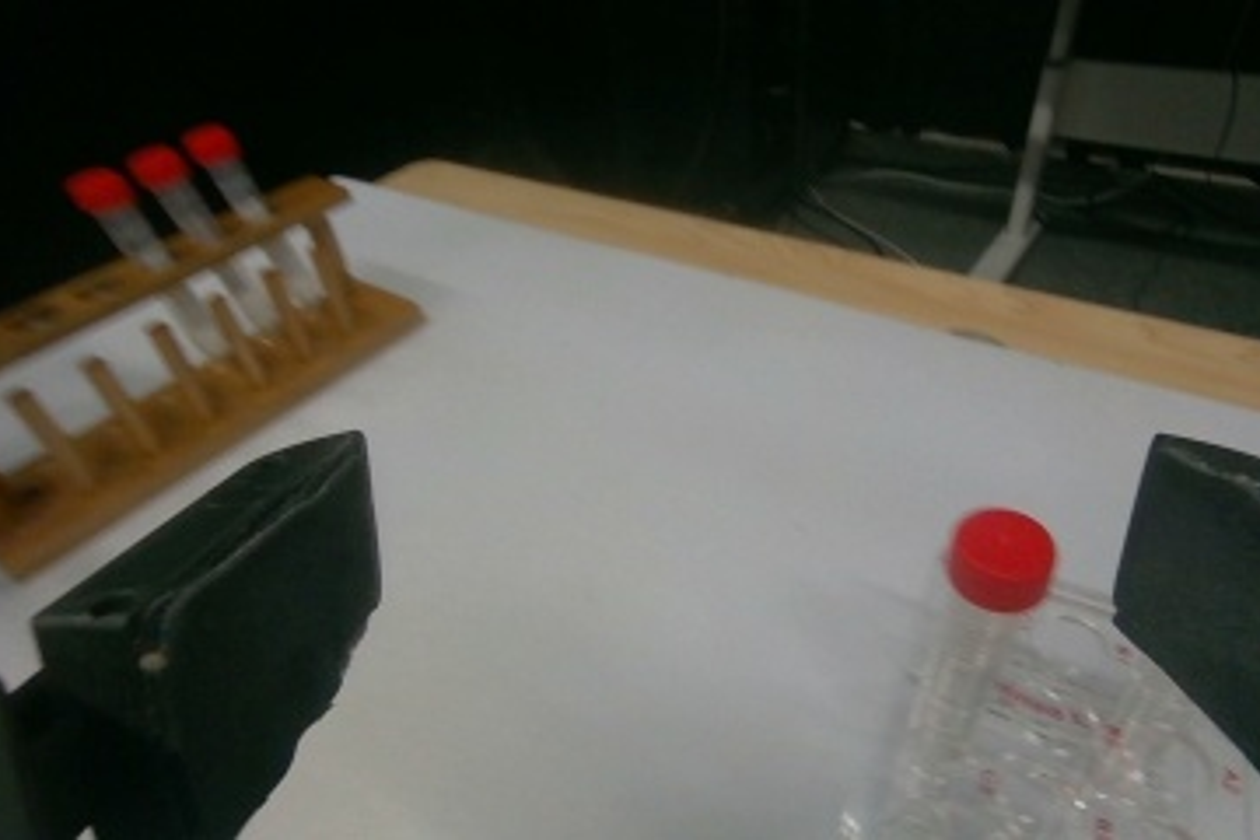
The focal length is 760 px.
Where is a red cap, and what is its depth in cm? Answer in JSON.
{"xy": [999, 568], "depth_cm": 15.2}
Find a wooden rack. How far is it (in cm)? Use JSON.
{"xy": [33, 509], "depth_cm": 35.5}
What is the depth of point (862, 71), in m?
2.069
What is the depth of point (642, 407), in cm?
39.8
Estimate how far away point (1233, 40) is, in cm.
139.5
